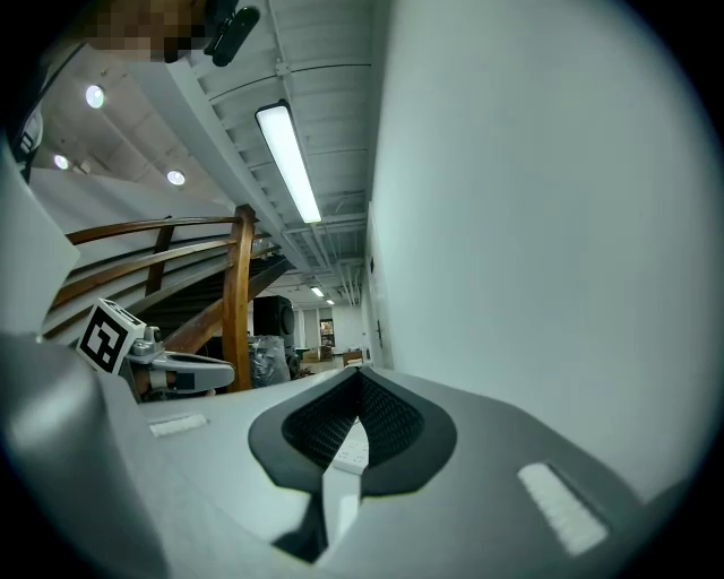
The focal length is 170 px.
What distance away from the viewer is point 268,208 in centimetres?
166.0

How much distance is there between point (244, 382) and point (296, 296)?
2.589 meters

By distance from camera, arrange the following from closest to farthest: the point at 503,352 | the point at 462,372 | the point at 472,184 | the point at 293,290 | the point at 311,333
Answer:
the point at 503,352
the point at 472,184
the point at 462,372
the point at 293,290
the point at 311,333

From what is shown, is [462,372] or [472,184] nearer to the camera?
[472,184]

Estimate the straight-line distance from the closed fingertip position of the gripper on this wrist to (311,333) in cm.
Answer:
408.9

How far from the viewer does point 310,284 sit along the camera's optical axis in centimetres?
329.4

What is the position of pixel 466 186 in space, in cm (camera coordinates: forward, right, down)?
(27.4, 20.8, -19.2)

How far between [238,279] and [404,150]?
1427mm

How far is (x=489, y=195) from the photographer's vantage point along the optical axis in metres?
0.224

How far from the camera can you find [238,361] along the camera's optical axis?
1.078 meters

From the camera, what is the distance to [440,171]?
0.346m

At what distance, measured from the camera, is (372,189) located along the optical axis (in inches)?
49.71

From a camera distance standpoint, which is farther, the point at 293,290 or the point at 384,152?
the point at 293,290

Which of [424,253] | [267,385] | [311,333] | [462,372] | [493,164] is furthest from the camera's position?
[311,333]

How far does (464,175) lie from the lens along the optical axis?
0.893 ft

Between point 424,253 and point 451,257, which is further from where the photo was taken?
point 424,253

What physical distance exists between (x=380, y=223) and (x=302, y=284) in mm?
2530

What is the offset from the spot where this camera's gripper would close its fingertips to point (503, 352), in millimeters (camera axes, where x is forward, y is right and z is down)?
(123, 254, 64)

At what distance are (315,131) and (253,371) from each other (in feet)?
7.208

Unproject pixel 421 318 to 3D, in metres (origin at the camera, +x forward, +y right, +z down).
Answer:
(0.617, 0.232, 0.129)

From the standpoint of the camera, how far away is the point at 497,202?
21.2 cm

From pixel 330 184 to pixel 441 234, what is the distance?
160.1cm

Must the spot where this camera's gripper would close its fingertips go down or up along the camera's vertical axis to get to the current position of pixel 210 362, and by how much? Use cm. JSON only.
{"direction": "down", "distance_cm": 5.4}

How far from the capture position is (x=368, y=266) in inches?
88.66

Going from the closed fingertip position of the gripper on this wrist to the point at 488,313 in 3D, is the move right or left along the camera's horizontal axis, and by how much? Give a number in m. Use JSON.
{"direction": "right", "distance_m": 0.244}

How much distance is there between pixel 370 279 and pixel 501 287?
194.5 cm

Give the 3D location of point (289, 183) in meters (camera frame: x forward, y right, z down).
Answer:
(1.170, -0.556, -0.790)
